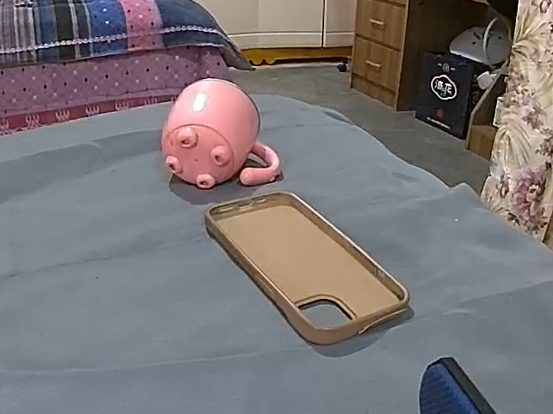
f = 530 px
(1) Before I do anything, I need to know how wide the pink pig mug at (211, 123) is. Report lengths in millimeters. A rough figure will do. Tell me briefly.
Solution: It measures about 82 millimetres.
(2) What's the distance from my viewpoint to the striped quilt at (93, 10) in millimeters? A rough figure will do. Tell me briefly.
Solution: I'd estimate 1245 millimetres.
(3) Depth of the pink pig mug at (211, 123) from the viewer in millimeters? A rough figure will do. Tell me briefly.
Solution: Close to 417 millimetres.
